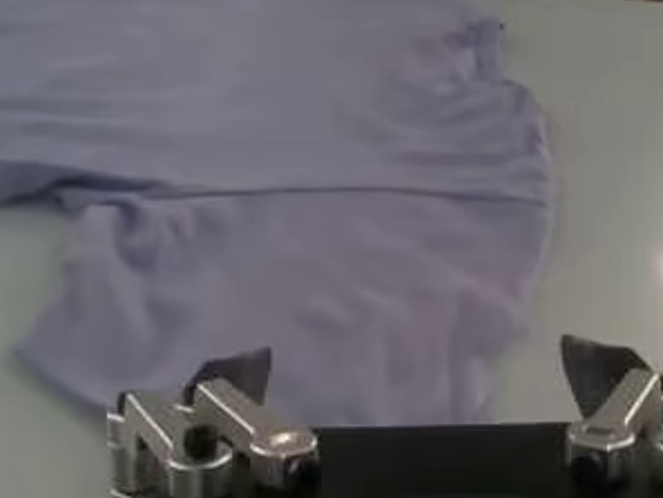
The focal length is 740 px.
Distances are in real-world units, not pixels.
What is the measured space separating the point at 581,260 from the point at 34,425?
0.724 feet

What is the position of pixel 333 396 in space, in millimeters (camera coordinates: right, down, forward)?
(2, 48, 247)

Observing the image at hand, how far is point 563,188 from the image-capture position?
365 mm

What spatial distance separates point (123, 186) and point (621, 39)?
1.321ft

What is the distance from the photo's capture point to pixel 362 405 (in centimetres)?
24.5

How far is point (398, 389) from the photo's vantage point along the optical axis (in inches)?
9.87

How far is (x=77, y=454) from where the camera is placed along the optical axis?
0.229 m

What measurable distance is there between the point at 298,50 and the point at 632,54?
0.248m

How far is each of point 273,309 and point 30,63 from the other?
0.263 metres

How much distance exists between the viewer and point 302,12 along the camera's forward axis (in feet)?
1.787

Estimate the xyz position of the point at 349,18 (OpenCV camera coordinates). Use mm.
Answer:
(14, -171, 541)

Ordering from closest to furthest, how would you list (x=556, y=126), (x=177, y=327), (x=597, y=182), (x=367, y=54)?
(x=177, y=327)
(x=597, y=182)
(x=556, y=126)
(x=367, y=54)

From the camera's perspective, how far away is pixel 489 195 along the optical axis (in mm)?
353

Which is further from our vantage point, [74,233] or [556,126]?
[556,126]

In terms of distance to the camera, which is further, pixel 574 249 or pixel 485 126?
pixel 485 126

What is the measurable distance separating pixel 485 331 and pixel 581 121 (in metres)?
0.209

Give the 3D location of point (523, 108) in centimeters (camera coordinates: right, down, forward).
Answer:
(11.4, -8.4, 42.6)

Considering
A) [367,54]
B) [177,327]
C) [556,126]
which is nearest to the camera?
[177,327]

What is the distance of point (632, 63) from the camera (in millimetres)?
510

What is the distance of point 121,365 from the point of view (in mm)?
257

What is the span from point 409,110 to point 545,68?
0.133 m

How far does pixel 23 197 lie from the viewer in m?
0.333

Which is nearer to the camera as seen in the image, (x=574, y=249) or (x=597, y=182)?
(x=574, y=249)
